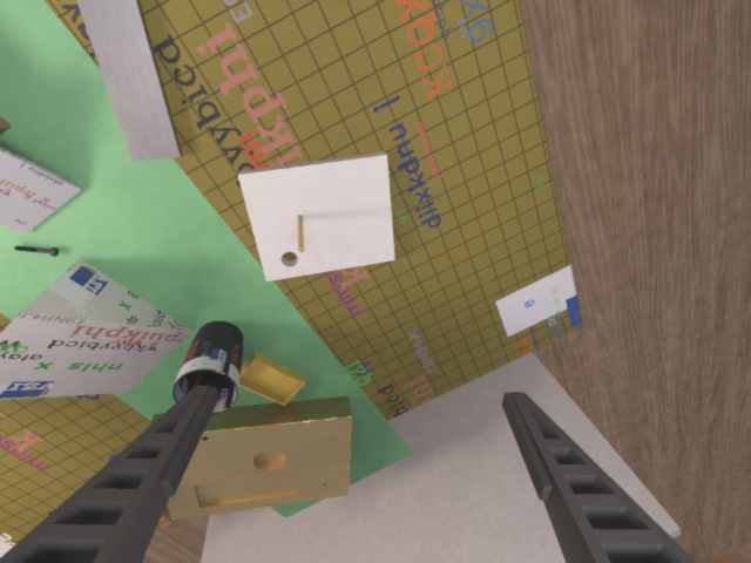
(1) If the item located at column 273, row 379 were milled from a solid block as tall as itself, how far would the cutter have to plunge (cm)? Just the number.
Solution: 1
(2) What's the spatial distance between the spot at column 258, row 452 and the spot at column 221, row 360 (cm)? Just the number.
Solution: 16
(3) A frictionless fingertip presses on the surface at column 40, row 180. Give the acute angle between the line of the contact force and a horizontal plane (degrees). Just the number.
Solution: 53
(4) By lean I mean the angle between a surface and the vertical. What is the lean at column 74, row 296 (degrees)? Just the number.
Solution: 0
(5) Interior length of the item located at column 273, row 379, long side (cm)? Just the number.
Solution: 6
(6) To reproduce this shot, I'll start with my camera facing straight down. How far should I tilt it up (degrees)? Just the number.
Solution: 31
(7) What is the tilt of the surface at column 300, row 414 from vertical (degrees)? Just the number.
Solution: 0
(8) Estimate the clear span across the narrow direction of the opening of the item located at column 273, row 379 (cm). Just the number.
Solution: 3
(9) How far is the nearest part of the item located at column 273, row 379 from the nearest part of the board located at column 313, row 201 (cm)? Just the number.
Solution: 9
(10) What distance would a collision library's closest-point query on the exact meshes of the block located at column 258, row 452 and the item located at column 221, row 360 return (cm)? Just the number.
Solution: 7
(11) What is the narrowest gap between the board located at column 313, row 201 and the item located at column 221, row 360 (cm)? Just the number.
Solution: 6
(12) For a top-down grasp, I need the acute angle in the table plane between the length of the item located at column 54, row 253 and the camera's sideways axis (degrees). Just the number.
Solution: 12
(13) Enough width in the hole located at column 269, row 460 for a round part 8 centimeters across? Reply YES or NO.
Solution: NO
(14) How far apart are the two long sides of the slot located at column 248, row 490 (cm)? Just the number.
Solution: 4
